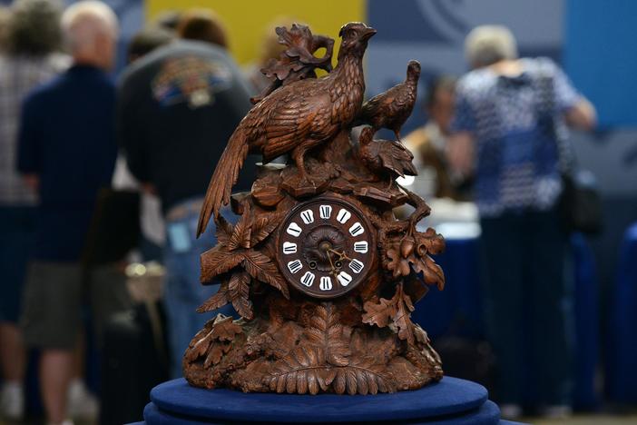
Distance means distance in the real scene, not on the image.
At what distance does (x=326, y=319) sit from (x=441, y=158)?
8.07m

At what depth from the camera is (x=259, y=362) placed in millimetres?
4702

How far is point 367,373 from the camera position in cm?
463

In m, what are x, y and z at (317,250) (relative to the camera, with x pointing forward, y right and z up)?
(4.78, 0.00, -0.08)

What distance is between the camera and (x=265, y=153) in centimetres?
487

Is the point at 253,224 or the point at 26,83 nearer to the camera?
the point at 253,224

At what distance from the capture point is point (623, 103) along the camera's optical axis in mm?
13470

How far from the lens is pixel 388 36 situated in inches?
537

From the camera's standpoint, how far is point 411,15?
13653 millimetres

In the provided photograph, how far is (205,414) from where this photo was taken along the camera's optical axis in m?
4.39

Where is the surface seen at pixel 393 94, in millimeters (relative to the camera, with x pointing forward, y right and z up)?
(4957, 172, 270)

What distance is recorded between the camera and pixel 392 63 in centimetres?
1357

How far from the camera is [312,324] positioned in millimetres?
4781

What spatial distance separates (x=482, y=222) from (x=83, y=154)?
1933 mm

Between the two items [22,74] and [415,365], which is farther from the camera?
[22,74]

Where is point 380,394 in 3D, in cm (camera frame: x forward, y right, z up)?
(458, 13, -39)

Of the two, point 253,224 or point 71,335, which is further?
point 71,335

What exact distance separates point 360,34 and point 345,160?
293mm

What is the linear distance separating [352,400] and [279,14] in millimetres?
9232

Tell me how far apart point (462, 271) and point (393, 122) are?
555cm

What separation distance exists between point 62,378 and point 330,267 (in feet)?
16.5
